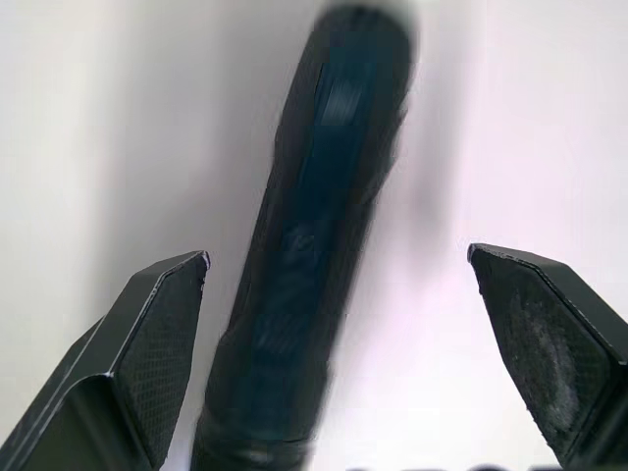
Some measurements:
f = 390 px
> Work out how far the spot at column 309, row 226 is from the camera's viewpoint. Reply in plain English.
Looking through the camera, the spot at column 309, row 226 is about 98 mm away.
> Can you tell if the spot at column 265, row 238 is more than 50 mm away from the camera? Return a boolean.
true
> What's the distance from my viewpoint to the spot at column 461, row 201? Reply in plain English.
The spot at column 461, row 201 appears at a camera distance of 139 mm.
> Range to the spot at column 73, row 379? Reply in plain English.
Relative to the camera, the spot at column 73, row 379 sits at a depth of 57 mm.
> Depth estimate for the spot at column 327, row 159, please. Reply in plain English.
From where the picture was taken, the spot at column 327, row 159 is about 98 mm away.
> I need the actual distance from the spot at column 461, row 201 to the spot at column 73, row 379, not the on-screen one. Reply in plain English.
Measured point to point, the spot at column 461, row 201 and the spot at column 73, row 379 are 126 mm apart.
